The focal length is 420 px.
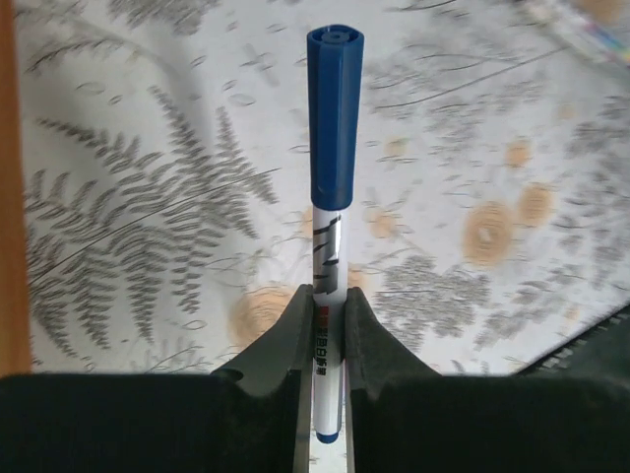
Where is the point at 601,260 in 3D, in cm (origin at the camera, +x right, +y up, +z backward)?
(21.7, -1.8, -30.7)

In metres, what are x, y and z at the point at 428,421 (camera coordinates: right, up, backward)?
(0.009, -0.014, -0.031)

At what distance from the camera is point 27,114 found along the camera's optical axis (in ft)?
0.537

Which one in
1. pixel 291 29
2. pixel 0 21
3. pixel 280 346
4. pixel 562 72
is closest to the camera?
pixel 280 346

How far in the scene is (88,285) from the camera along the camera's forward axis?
0.595ft

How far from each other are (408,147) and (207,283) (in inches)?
4.93

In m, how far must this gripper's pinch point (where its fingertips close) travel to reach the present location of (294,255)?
0.067

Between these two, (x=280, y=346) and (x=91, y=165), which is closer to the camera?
(x=280, y=346)

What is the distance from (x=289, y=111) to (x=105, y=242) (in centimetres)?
9.9

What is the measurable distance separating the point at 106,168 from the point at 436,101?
0.546 feet

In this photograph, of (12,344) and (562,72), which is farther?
(562,72)

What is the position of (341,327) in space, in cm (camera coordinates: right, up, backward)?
(0.8, -2.6, -12.2)

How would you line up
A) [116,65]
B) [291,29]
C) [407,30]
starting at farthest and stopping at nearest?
[407,30] → [291,29] → [116,65]

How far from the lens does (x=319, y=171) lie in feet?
0.341

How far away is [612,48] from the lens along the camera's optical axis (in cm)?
27.2

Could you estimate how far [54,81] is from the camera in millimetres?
165

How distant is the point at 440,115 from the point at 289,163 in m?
0.091

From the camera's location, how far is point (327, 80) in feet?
0.298

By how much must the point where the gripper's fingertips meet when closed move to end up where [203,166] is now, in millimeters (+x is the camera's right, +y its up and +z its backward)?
(-55, 52, -41)

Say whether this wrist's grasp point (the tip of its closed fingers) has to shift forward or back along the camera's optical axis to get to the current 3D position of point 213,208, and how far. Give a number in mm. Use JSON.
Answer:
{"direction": "forward", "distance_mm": 46}

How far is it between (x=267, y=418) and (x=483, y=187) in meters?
0.238

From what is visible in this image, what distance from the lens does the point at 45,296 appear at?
0.176 m

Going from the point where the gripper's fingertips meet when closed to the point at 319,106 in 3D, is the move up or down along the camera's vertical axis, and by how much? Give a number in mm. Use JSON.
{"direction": "up", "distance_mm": 50}

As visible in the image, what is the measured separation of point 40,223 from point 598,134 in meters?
0.331

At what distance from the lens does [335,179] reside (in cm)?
10.3

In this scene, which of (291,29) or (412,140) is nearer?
(291,29)

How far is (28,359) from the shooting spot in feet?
0.561
